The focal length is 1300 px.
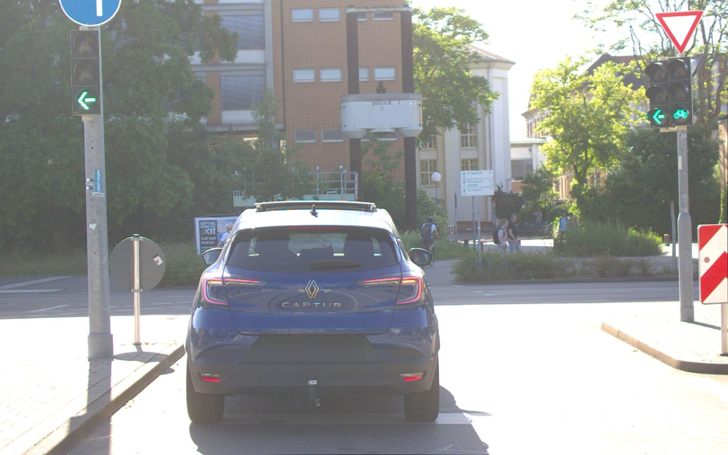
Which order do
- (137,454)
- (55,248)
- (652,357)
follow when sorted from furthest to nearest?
(55,248)
(652,357)
(137,454)

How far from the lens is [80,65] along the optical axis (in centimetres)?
5045

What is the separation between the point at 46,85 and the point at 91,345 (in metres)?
35.7

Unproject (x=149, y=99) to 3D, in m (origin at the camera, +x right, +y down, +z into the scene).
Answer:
(-8.52, -4.89, 52.08)

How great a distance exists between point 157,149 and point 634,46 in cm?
2809

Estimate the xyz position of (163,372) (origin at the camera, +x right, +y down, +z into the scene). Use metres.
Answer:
(-1.81, 1.36, 11.86)

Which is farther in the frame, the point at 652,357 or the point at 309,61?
the point at 309,61

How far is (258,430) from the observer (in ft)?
29.5

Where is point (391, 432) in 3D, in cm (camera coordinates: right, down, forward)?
(21, 144, 899)

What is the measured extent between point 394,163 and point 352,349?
188 feet

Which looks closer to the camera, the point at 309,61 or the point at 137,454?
the point at 137,454

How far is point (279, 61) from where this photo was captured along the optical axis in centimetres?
7829

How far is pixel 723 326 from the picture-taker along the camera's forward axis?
1518 centimetres

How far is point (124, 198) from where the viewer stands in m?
51.9

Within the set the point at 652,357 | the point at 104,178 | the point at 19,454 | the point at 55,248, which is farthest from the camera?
the point at 55,248

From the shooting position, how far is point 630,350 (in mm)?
14195

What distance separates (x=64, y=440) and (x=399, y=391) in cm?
216

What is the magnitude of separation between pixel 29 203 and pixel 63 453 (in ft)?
145

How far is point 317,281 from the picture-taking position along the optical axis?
336 inches

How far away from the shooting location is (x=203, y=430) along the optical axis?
8908 mm

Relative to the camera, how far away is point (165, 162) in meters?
54.0

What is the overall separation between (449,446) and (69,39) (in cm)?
4312

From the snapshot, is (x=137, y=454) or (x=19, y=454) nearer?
(x=19, y=454)
